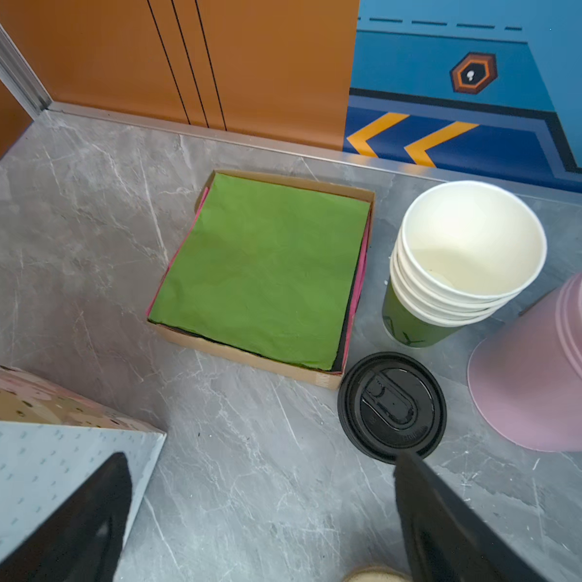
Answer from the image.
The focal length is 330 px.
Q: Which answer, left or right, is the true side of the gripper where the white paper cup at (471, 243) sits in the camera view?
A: Right
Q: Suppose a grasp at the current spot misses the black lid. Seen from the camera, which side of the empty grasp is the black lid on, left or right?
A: Right
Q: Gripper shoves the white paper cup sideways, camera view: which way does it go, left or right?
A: Right
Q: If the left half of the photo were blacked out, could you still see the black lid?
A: Yes
